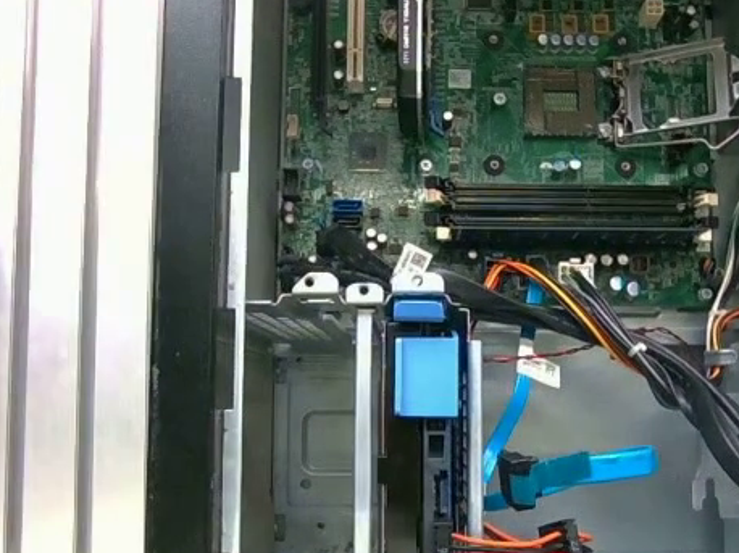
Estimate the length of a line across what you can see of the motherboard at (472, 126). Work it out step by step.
Actual span ≈ 23.1 cm
Opposite edges: (284, 121), (695, 132)
Span in the image = √((695 - 284)² + (132 - 121)²) = 411 px
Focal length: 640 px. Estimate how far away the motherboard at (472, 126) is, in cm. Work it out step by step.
Distance = focal length · actual span / span in the image = 640 · 23.1 / 411 = 36.0 cm
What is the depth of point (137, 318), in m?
0.372
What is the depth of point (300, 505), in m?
0.359
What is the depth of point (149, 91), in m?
0.383
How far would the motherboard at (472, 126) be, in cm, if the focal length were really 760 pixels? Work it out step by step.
Distance = focal length · actual span / span in the image = 760 · 23.1 / 411 = 42.7 cm
